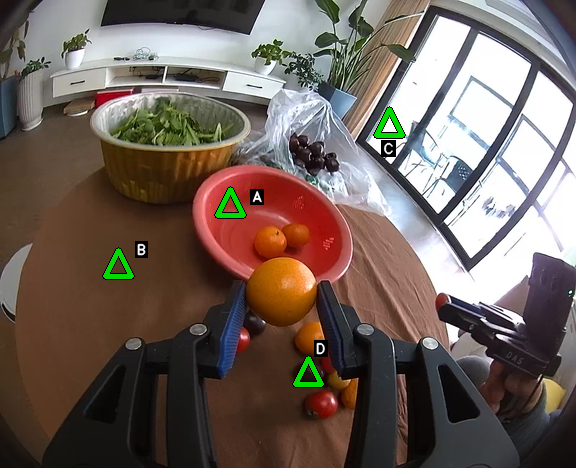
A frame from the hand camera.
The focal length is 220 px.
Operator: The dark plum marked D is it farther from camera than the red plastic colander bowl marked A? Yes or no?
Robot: no
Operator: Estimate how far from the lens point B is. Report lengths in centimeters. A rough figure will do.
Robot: approximately 20 cm
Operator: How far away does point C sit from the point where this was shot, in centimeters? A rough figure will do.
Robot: approximately 221 cm
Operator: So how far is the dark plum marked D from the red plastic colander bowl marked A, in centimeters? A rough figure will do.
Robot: approximately 23 cm
